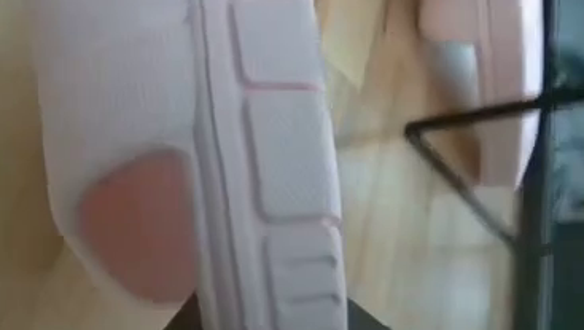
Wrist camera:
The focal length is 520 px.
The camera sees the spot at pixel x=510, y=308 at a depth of 0.444 metres.
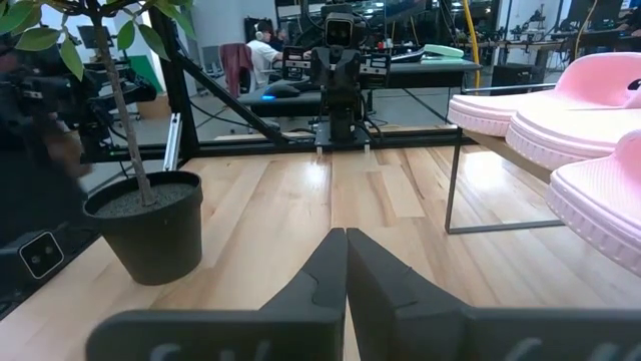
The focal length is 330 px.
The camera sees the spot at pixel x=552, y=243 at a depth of 0.388 metres.
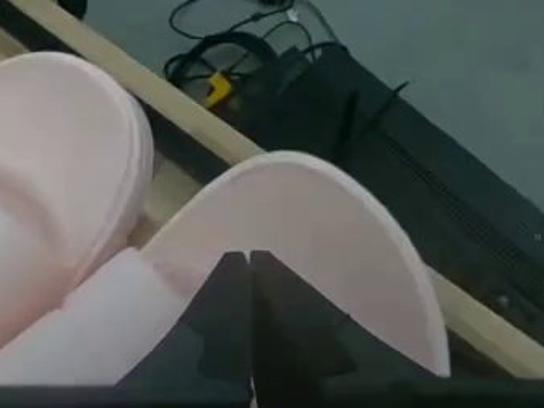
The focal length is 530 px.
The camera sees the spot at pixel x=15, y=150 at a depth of 0.169 metres.
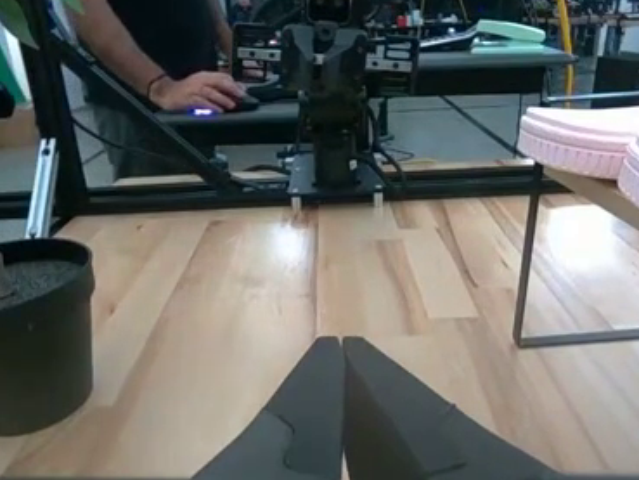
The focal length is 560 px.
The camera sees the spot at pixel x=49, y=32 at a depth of 0.681 metres.
